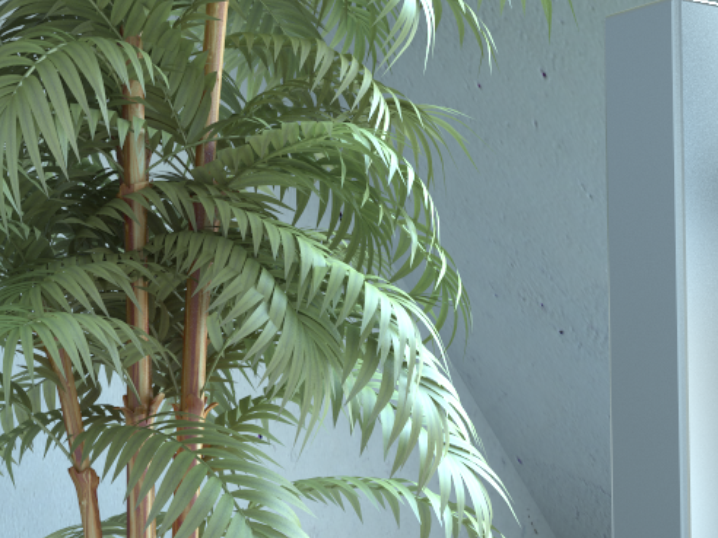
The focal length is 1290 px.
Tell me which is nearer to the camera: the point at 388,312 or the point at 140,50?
the point at 388,312

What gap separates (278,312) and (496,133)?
1.33 metres

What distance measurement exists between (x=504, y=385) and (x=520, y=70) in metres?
0.90

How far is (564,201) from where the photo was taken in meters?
2.50

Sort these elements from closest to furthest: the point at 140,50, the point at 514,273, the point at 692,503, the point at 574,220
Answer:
1. the point at 692,503
2. the point at 140,50
3. the point at 574,220
4. the point at 514,273

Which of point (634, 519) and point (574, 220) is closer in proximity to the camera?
point (634, 519)

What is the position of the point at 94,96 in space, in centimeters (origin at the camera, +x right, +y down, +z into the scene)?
(-33, -21, 159)

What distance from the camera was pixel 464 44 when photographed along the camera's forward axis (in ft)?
7.94

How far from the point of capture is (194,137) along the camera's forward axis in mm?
1434

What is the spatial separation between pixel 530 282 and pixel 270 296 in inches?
59.1

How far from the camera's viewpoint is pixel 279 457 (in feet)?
9.20

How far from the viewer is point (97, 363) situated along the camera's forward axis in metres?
1.62

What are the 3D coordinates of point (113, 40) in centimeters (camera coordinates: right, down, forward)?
(-25, -24, 131)

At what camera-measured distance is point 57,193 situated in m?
1.40

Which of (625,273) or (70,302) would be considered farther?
(70,302)

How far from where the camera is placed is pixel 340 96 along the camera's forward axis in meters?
2.76

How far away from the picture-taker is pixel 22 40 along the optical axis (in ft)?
4.11

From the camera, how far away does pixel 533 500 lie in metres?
3.23

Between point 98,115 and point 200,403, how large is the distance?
0.34 m

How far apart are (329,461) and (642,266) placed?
99.1 inches

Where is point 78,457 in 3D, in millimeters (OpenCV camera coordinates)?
(-319, 215, 1447)

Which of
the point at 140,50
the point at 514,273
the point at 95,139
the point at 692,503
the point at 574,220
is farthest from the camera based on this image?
the point at 514,273

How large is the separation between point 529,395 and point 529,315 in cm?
26
